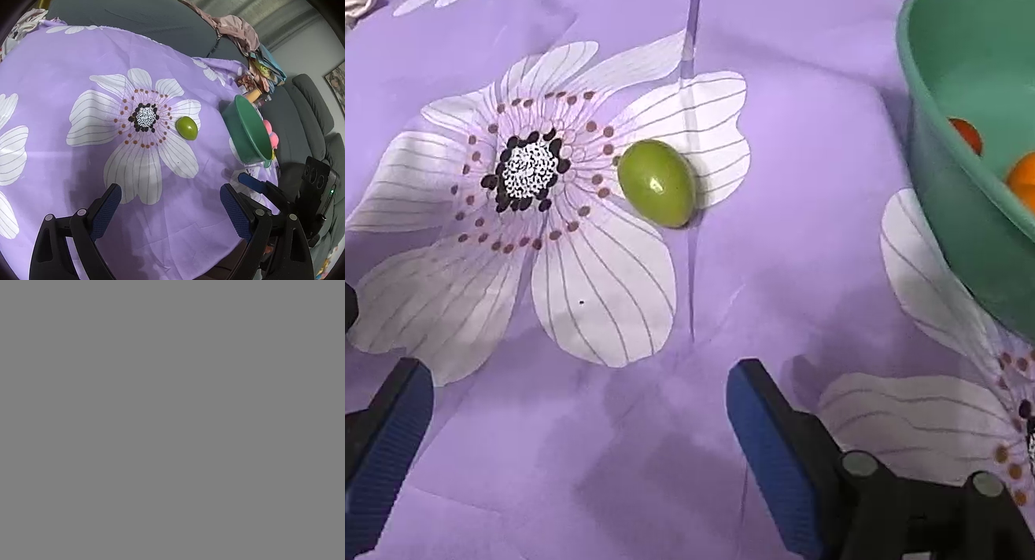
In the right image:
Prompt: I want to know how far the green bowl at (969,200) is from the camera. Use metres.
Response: 0.143 metres from the camera.

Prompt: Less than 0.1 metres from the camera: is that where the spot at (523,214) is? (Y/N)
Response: N

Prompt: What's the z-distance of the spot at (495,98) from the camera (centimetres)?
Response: Close to 25.6 centimetres.

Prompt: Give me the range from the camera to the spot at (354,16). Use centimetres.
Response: Maybe 50.0 centimetres.

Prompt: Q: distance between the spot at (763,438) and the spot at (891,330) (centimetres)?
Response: 7.8 centimetres or so.

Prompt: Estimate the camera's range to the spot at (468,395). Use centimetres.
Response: 18.9 centimetres, roughly.

